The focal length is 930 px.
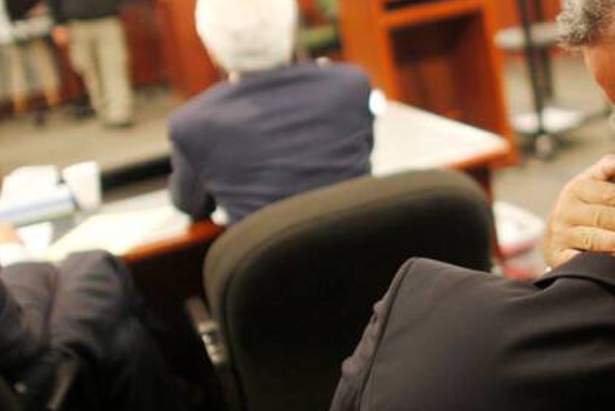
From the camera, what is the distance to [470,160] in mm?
2436

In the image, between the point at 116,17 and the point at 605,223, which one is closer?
the point at 605,223

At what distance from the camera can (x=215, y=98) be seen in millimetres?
2322

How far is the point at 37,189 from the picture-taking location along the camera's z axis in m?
2.69

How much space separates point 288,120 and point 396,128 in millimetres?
819

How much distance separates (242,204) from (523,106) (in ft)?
13.9

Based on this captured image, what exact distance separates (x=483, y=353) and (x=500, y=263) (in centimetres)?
169

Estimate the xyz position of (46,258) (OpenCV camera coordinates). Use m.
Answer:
(-0.60, 0.12, 2.34)

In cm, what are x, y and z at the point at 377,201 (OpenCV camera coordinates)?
(12, -1, 159)

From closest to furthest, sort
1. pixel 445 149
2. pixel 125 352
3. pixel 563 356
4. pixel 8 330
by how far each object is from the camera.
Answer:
pixel 563 356, pixel 8 330, pixel 125 352, pixel 445 149

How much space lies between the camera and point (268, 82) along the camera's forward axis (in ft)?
7.56

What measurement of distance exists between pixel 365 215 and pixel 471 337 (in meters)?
0.75

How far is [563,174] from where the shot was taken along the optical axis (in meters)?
4.58

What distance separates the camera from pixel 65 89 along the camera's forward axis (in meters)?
9.65

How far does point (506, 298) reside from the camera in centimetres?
85

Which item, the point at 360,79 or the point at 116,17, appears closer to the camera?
the point at 360,79

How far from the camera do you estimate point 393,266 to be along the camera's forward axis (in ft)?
5.41

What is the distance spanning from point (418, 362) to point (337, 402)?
191 millimetres

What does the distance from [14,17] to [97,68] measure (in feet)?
6.28

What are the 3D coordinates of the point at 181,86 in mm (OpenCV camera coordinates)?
(-1137, -1105, 8838)

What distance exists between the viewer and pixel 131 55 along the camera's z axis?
945 cm

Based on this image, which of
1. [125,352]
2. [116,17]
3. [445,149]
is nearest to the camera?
[125,352]

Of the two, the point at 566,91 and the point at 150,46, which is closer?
the point at 566,91
